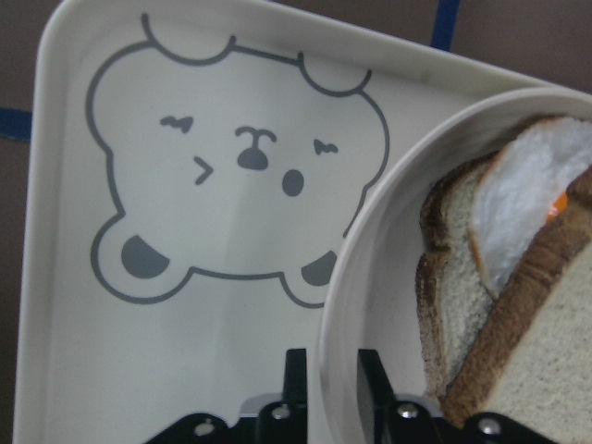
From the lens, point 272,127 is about 16.6 centimetres away.
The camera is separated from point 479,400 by 13.4 centimetres.
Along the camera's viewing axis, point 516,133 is 18.3 centimetres out.
